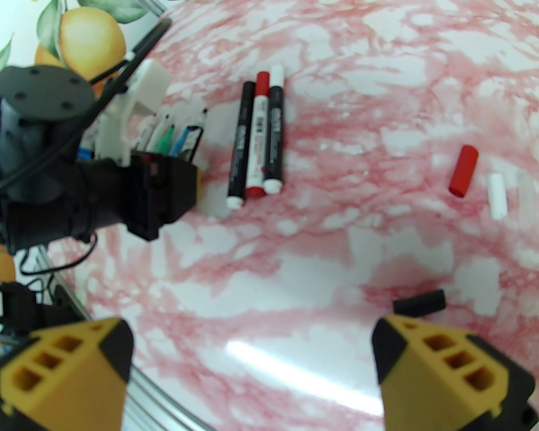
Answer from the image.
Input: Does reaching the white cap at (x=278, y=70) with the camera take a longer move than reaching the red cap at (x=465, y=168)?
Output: Yes.
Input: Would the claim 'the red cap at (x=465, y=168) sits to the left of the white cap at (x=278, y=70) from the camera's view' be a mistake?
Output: Yes.
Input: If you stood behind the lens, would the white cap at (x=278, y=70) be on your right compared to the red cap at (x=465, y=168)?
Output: No.
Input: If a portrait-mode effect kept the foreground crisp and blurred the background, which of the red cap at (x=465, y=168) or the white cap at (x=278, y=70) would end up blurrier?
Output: The white cap.
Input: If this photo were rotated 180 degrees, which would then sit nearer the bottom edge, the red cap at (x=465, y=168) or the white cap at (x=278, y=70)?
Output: The white cap.
